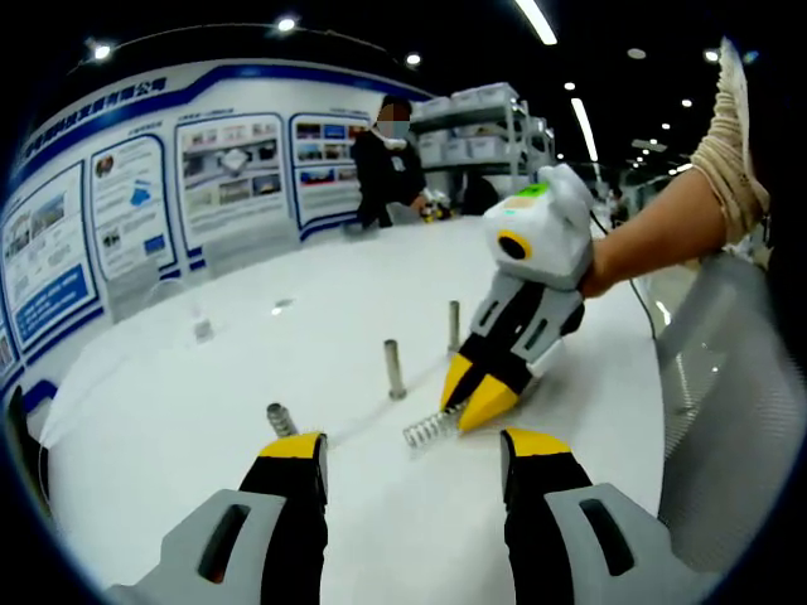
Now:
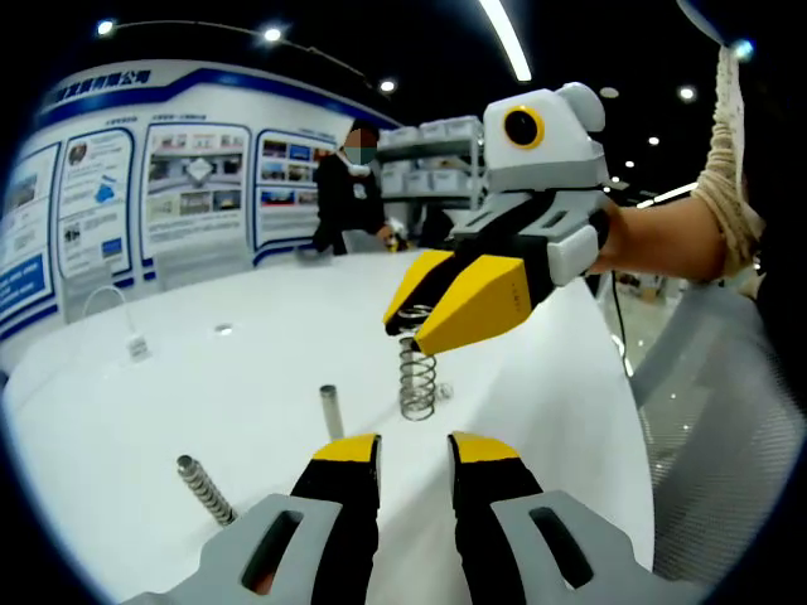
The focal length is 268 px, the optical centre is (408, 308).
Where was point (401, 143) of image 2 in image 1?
[435, 113]
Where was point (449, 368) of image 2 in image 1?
hidden
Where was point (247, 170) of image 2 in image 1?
[283, 154]
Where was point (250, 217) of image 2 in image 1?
[291, 198]
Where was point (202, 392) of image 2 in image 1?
[271, 360]
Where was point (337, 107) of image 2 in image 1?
[365, 84]
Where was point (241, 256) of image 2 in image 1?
[287, 235]
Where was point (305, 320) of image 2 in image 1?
[361, 291]
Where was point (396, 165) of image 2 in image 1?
[433, 135]
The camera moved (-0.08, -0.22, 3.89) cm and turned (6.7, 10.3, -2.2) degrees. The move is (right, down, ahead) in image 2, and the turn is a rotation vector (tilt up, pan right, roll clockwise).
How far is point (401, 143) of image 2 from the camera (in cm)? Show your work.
In image 1: (435, 113)
Lens distortion: too large to triangulate
Depth ~ 245.3 cm
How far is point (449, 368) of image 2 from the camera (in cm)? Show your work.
In image 1: hidden, so can't triangulate
Depth ~ 30.4 cm
